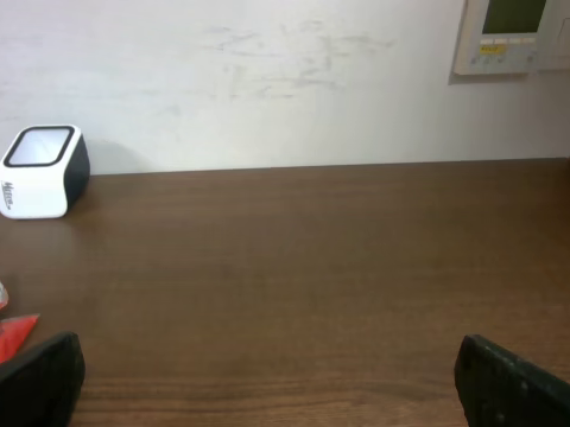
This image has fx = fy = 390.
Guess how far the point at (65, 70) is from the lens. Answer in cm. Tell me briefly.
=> The point at (65, 70) is at a depth of 53.2 cm.
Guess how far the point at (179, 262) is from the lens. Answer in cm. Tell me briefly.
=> The point at (179, 262) is at a depth of 41.0 cm.
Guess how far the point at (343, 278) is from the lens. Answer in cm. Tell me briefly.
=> The point at (343, 278) is at a depth of 39.3 cm.
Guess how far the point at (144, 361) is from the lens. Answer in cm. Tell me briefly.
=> The point at (144, 361) is at a depth of 29.8 cm.
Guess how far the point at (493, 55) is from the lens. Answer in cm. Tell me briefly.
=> The point at (493, 55) is at a depth of 59.3 cm.
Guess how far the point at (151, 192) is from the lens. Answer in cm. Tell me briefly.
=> The point at (151, 192) is at a depth of 55.2 cm.
